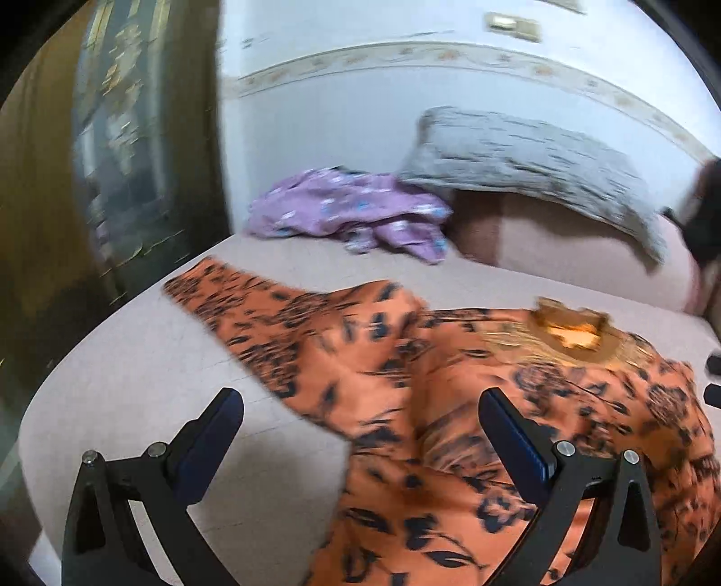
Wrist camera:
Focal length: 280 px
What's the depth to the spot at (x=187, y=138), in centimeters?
67.8 centimeters

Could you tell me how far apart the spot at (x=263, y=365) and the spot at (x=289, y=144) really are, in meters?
0.894 meters

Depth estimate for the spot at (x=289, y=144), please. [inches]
33.4 inches

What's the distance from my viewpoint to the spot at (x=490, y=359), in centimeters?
26.8 centimeters

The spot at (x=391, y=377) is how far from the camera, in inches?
9.2 inches

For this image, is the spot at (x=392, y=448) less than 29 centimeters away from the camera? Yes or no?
yes

